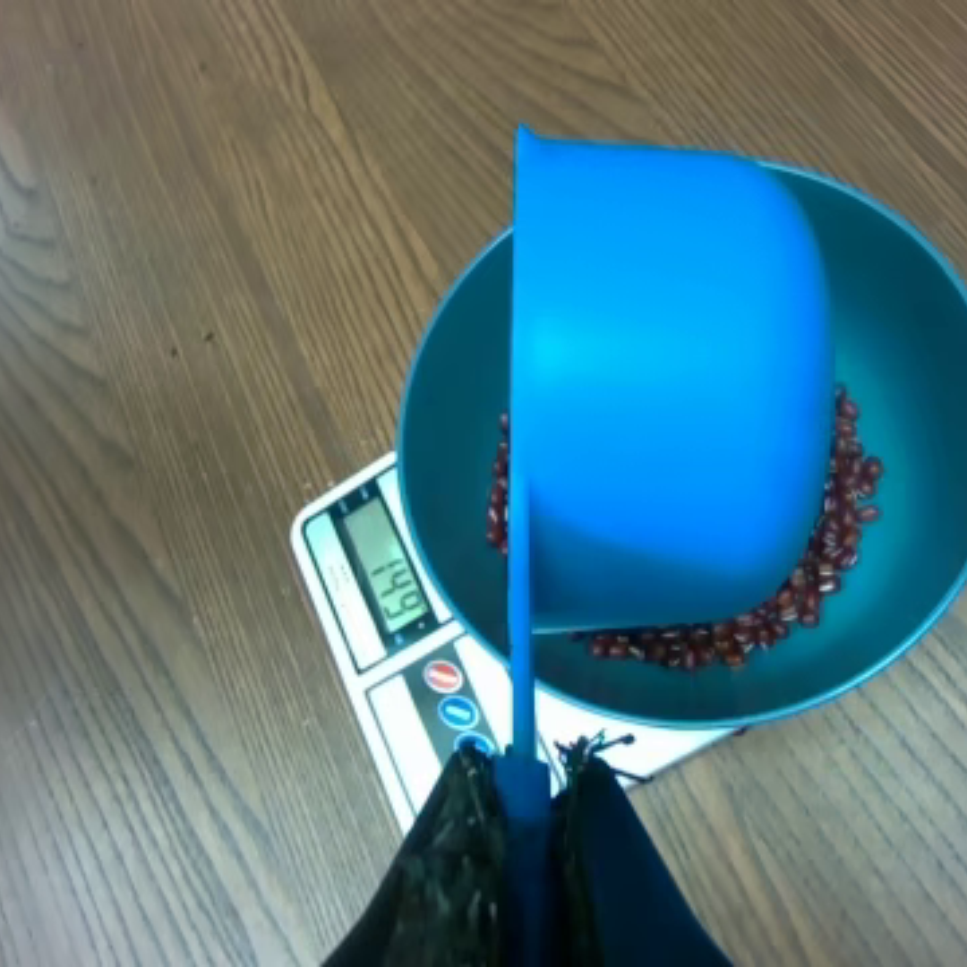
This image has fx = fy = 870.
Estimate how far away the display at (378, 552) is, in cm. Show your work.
True span ≈ 5.2 cm
Opposite edges: (360, 505), (408, 625)
Span in the image = √((408 - 360)² + (625 - 505)²) = 129 px
Distance = focal length × true span / span in the image = 870 × 5.2 / 129 = 35.1 cm
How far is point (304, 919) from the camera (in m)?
0.322
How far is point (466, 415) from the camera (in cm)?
29.0
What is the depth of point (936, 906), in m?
0.282
